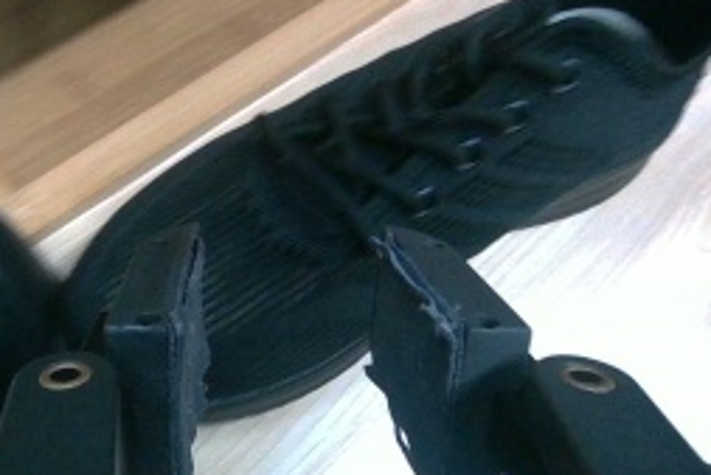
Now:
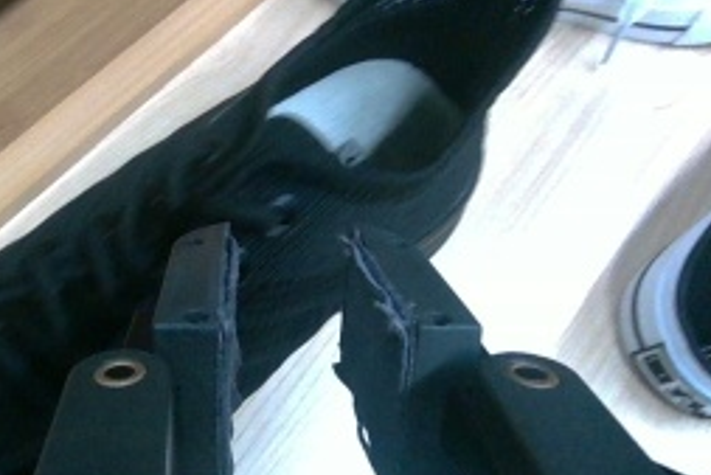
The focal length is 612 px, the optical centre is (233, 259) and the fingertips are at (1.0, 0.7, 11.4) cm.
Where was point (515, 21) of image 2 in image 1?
out of view
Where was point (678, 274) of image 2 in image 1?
out of view
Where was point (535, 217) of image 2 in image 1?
out of view
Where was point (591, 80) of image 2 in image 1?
out of view
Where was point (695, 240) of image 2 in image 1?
out of view
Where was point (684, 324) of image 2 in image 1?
out of view
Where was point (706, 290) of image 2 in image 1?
out of view
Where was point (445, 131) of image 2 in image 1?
[691, 47]
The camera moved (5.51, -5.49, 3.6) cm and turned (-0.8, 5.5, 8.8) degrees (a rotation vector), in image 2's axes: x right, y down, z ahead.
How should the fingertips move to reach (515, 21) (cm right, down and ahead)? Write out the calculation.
Match in image 1: out of view, so can't triangulate
Depth ≈ 17.4 cm
Right of the camera = (x - centre x) * depth / focal length = (515 - 233) * 17.4 / 612 = 8.0 cm
Down from the camera = (y - centre y) * depth / focal length = (21 - 259) * 17.4 / 612 = -6.8 cm
Offset = (right, down, depth) - fingertips = (8.0, -6.8, 17.4) - (1.0, 0.7, 11.4) = (7.0, -7.5, 6.0) cm
Would closing now pinch that exact spot? no
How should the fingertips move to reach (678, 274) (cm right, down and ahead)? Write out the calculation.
Match in image 1: out of view, so can't triangulate
Depth ≈ 22.3 cm
Right of the camera ≈ 16.4 cm
Down from the camera ≈ 0.5 cm
Offset = (right, down, depth) - fingertips = (16.4, 0.5, 22.3) - (1.0, 0.7, 11.4) = (15.4, -0.2, 10.9) cm
Would closing now pinch that exact spot? no
